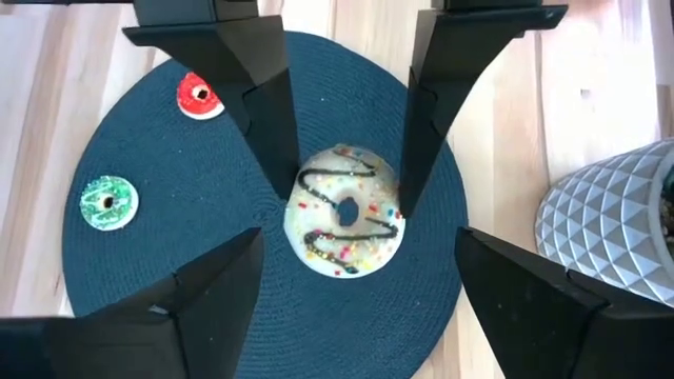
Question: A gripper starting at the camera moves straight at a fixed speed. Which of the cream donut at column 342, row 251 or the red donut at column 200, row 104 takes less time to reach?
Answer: The cream donut

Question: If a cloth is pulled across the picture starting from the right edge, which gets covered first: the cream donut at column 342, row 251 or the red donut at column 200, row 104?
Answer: The cream donut

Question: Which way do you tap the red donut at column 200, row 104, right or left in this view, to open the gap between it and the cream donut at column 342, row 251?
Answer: Left

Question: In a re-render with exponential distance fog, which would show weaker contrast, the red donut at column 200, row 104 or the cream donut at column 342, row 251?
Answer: The red donut

